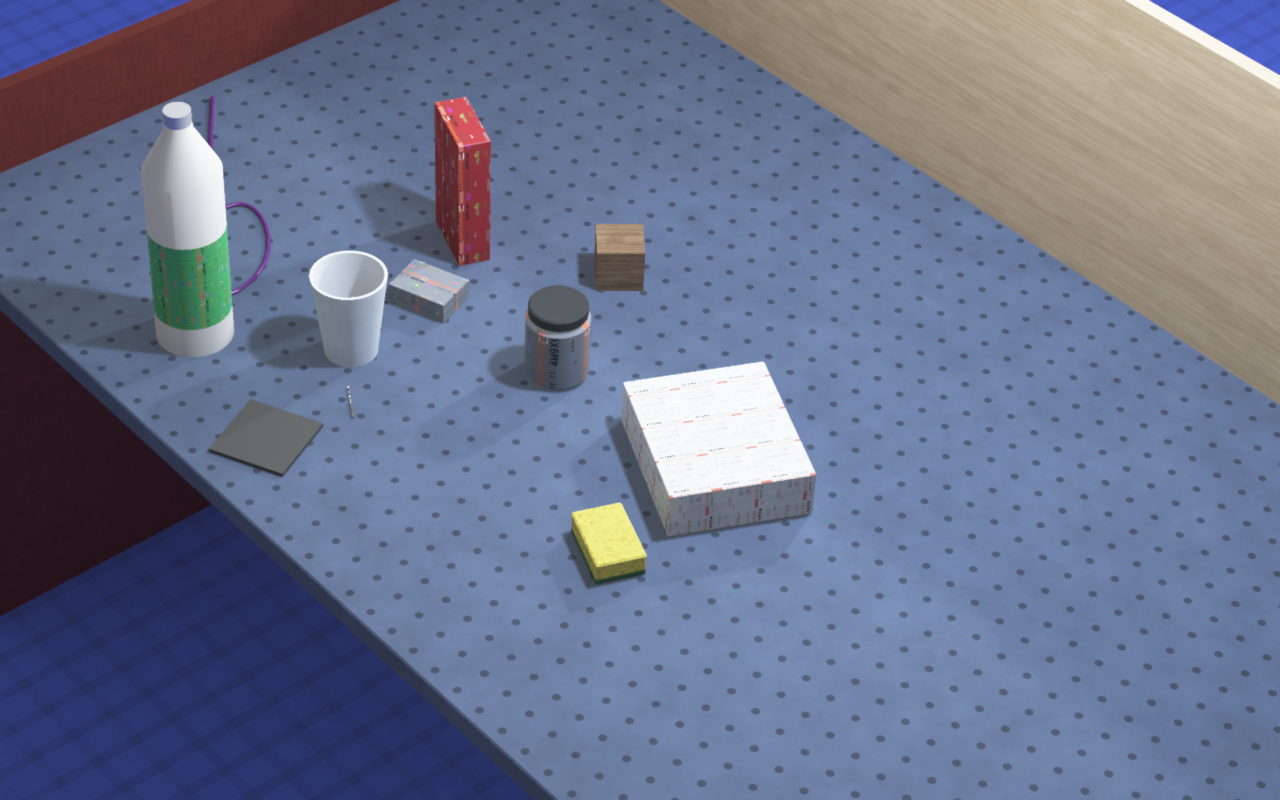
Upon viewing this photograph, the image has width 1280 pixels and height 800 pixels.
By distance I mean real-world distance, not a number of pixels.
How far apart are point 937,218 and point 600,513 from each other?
27.59 inches

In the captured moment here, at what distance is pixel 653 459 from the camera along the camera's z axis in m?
3.007

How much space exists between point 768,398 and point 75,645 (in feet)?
3.980

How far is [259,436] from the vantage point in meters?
3.082

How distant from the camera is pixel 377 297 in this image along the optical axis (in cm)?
312.3

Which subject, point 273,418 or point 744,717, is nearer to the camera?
point 744,717

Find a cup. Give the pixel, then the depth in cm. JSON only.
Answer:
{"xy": [349, 305], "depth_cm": 310.8}

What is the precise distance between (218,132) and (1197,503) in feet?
4.254

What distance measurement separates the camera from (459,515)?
3008mm

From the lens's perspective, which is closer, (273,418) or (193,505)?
(273,418)

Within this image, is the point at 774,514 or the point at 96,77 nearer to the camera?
the point at 774,514

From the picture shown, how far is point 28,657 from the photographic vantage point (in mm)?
3796

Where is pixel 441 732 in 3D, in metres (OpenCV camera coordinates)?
(-0.263, 0.441, 3.725)

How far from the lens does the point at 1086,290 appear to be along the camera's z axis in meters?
3.342

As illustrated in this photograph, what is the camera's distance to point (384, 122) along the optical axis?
11.611 ft

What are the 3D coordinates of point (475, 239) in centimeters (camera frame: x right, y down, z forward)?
(-19.4, -18.9, 331.0)

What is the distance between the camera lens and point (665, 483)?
2974 millimetres

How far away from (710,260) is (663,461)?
42.9 centimetres

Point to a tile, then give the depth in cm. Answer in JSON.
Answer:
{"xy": [266, 437], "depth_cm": 308.1}
